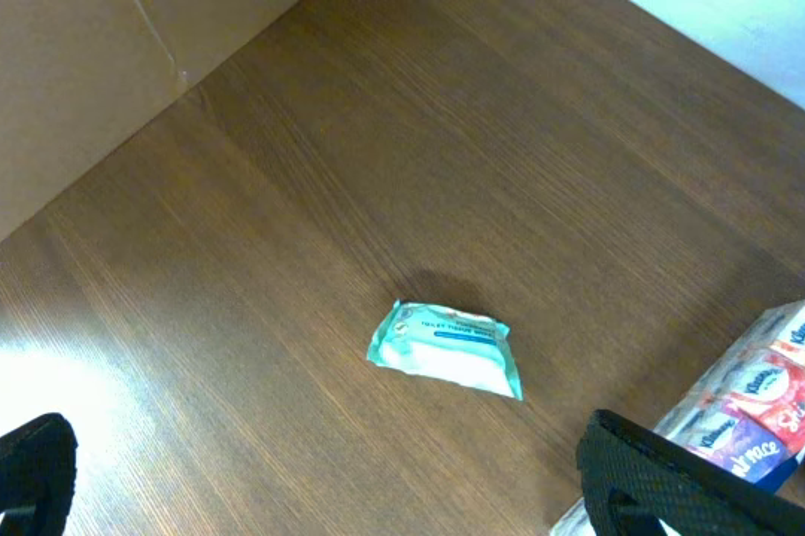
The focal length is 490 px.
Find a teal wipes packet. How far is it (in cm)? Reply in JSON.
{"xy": [442, 343], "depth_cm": 38.8}
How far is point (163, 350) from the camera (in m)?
0.46
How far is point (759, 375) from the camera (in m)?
0.35
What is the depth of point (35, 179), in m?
0.49
